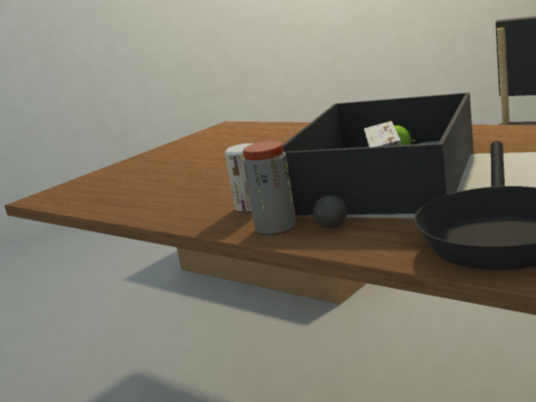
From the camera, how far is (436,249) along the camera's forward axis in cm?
96.5

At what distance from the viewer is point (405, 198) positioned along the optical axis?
1.16m

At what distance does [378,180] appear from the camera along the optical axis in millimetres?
1162

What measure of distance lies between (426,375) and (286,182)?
1034 millimetres

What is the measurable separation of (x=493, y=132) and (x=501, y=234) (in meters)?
0.62

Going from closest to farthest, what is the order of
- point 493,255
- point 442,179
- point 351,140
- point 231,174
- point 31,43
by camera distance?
point 493,255 → point 442,179 → point 231,174 → point 351,140 → point 31,43

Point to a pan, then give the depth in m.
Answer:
[483,223], 1.064 m

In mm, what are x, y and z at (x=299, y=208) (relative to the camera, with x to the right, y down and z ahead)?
(57, 14, 1238)

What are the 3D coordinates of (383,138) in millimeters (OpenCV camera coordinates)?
(228, -123, 1338)

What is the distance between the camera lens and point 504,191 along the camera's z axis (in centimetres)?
108.4

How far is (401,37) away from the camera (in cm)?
384.1

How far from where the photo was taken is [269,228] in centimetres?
116.5

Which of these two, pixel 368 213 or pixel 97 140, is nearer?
pixel 368 213

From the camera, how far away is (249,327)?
2367 mm

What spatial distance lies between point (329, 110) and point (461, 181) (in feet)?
1.18

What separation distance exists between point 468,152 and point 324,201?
427mm

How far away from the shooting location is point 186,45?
3.62m

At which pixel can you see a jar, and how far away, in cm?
(269, 188), 114.1 cm

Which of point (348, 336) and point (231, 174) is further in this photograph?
point (348, 336)
